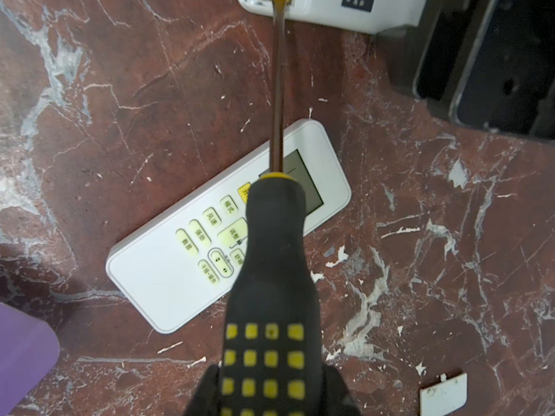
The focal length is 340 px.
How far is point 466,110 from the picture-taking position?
0.326 feet

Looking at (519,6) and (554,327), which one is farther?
(554,327)

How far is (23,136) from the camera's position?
0.492 feet

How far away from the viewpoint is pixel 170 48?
0.16 m

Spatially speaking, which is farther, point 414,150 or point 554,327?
point 554,327

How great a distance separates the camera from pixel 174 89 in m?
0.17

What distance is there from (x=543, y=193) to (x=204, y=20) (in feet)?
0.94

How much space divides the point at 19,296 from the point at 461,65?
0.21 metres

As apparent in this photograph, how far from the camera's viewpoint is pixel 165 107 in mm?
167

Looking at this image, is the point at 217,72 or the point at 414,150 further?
the point at 414,150

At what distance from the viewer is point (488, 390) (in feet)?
1.11

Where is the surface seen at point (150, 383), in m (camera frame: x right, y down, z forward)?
(-0.079, 0.101, 0.214)

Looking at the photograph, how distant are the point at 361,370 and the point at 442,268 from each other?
0.320ft

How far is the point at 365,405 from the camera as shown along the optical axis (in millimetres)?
287

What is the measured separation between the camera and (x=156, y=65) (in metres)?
0.16

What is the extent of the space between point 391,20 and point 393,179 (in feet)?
0.30

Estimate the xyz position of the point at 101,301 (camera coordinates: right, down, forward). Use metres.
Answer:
(-0.098, 0.048, 0.187)

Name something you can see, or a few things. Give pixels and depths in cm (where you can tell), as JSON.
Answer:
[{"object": "screwdriver", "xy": [272, 295]}, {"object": "loose battery cover", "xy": [442, 396], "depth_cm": 31.0}]
